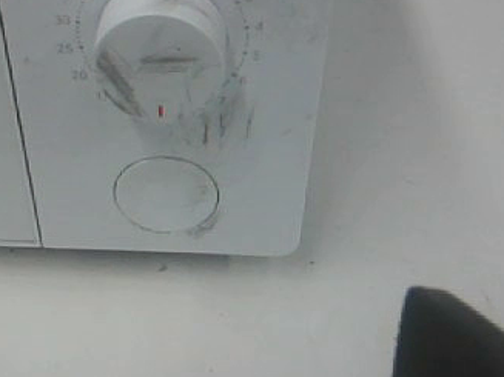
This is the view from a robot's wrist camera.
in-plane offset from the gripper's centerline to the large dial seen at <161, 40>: left by 0.3 cm; up by 2.6 cm
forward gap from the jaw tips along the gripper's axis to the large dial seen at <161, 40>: 9.5 cm
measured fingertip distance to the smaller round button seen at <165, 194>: 13.8 cm
